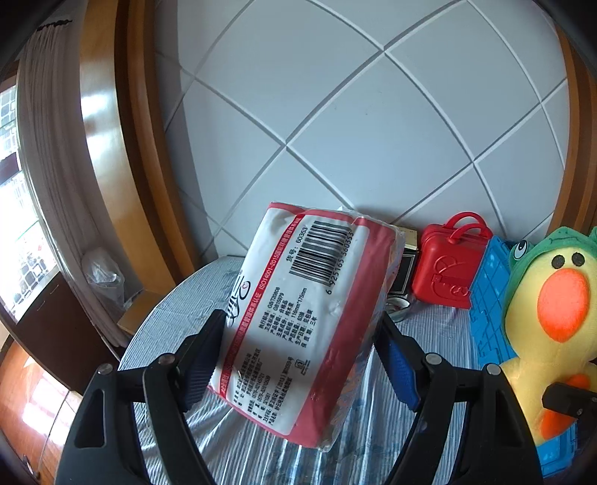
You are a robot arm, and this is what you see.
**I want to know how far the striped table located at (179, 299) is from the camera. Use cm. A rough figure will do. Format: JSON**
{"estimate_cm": 76}

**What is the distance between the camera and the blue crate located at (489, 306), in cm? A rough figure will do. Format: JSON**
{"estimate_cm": 41}

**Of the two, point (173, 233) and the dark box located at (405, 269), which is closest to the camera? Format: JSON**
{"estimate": "dark box located at (405, 269)"}

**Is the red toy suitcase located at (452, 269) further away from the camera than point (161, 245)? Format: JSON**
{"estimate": false}

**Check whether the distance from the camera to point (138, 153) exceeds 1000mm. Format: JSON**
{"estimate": false}

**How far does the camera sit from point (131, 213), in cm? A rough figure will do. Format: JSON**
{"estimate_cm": 76}

